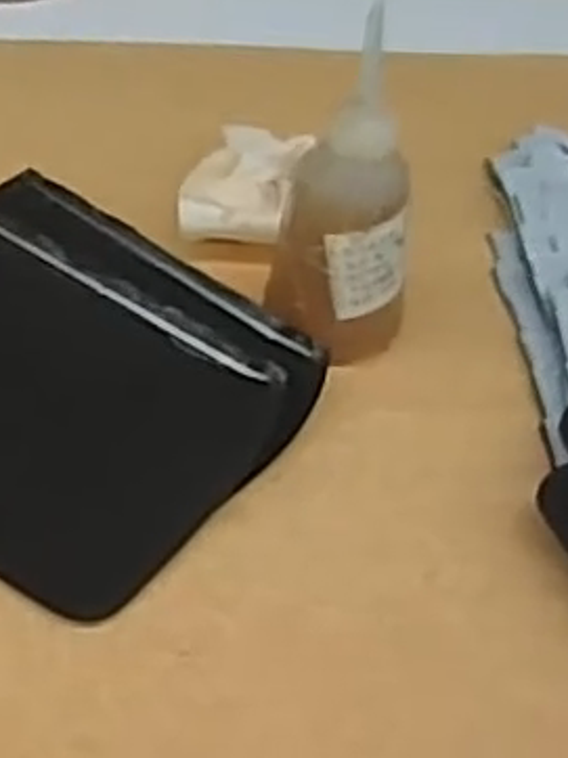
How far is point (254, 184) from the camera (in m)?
0.667
